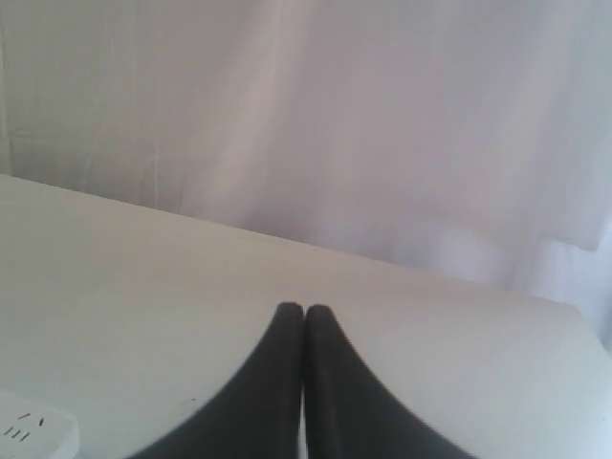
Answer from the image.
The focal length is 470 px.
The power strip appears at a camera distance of 32.2 cm.
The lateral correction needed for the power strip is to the left.
